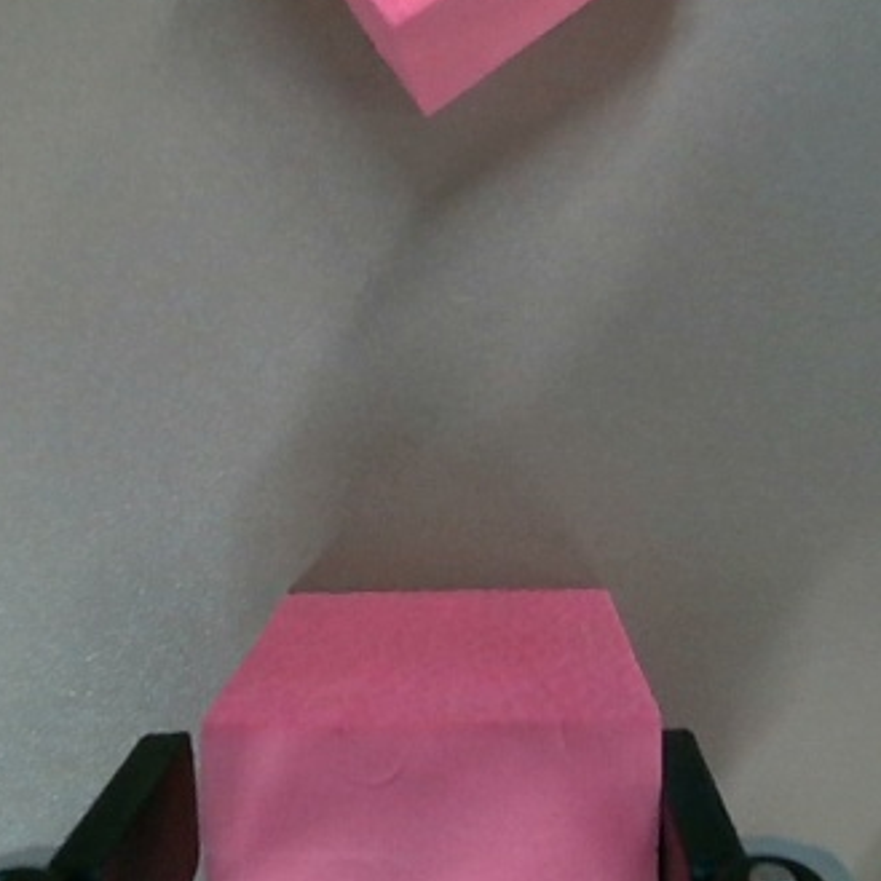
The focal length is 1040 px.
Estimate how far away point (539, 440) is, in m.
0.188
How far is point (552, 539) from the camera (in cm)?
19.0
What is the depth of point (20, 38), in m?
0.181
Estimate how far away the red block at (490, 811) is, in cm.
13.7
